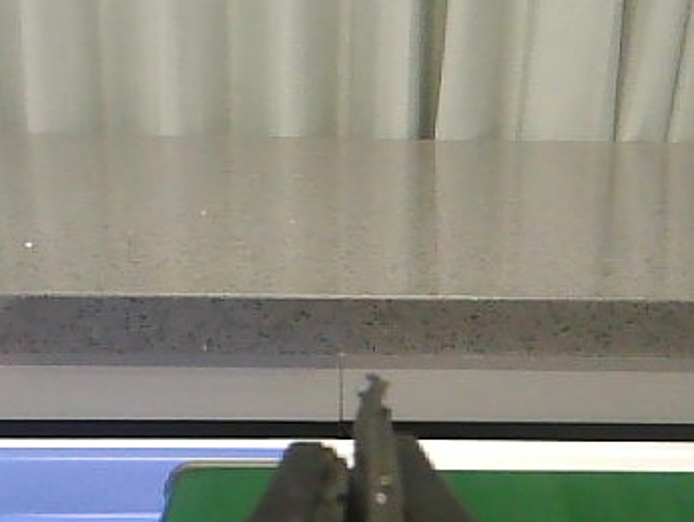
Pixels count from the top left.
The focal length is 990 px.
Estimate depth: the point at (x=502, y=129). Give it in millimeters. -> 1110 mm
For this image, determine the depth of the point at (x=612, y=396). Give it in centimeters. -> 63.1 cm
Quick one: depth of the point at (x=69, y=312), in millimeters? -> 604 mm
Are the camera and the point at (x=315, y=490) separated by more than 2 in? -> yes
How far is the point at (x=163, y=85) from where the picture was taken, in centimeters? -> 111.1 cm
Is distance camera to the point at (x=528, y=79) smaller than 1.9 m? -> yes
